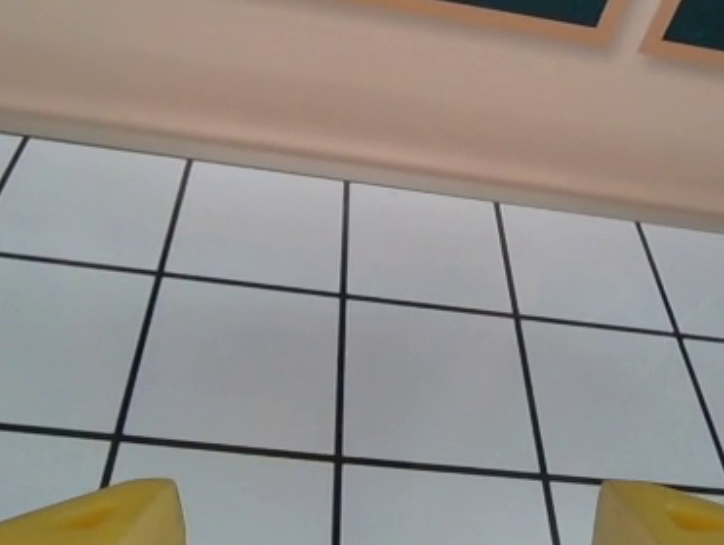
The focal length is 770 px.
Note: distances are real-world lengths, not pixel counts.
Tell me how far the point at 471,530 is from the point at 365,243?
0.592 ft

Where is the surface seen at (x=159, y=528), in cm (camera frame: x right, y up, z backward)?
(-2.2, -2.8, -8.7)

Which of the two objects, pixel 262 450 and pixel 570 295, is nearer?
pixel 262 450

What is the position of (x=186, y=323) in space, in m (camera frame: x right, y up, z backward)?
(-0.090, -0.026, -0.398)

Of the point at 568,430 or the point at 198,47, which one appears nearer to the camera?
the point at 568,430

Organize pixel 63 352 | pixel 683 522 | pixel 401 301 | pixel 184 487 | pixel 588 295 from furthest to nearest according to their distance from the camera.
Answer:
1. pixel 588 295
2. pixel 401 301
3. pixel 63 352
4. pixel 184 487
5. pixel 683 522

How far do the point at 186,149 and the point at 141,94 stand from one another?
48 mm

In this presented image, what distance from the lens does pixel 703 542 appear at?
74 millimetres

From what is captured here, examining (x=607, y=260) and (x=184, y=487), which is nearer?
(x=184, y=487)

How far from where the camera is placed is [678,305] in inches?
18.51

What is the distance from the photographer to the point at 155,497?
8.6 centimetres

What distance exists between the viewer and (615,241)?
1.649ft

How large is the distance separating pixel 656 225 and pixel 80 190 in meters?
0.373

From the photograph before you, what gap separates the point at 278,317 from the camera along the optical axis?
41.1cm

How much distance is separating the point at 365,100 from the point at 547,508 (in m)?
0.279

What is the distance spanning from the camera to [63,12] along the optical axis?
46.4 centimetres

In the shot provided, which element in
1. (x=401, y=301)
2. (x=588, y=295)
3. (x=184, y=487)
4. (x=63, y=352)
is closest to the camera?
(x=184, y=487)

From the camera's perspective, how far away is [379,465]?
0.361 meters

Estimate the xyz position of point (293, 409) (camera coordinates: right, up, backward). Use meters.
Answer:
(-0.033, -0.065, -0.375)

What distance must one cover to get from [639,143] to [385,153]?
0.578 ft

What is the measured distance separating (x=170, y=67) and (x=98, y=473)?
0.267 meters

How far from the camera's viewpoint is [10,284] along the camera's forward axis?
397 mm

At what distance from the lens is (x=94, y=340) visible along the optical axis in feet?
1.255
